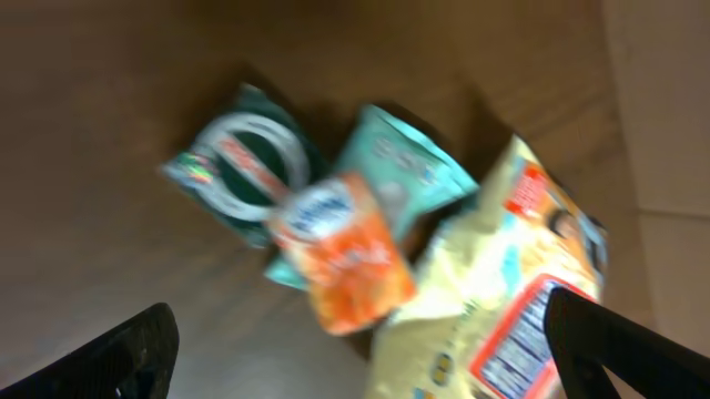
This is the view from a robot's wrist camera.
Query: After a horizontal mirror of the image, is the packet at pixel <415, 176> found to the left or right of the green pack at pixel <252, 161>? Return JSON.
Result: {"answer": "left"}
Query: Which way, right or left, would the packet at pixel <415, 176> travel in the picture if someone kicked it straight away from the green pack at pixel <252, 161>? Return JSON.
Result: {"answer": "right"}
